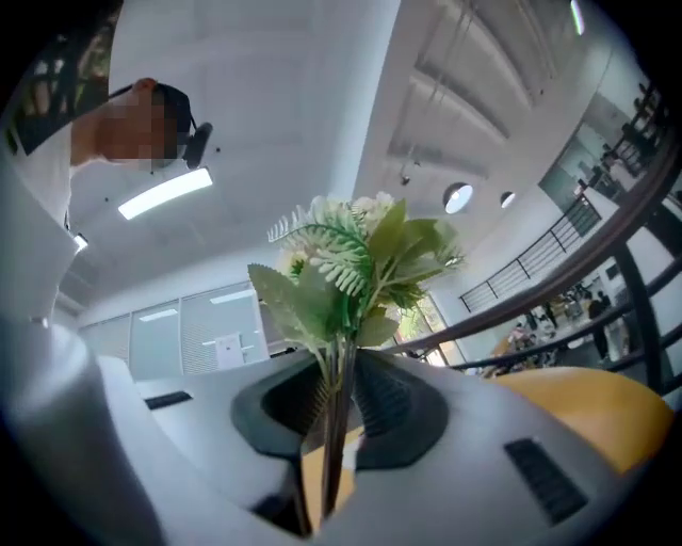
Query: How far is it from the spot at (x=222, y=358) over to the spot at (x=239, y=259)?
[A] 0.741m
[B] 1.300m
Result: B
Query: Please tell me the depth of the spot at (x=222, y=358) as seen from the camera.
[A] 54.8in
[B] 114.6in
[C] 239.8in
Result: A
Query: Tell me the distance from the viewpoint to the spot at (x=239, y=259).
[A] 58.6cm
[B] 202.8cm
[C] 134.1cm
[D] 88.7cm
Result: B
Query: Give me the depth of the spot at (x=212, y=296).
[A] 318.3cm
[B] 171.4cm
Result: B
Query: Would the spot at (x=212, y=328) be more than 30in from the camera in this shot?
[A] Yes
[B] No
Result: A
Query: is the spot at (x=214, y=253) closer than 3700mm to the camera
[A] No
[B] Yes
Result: B
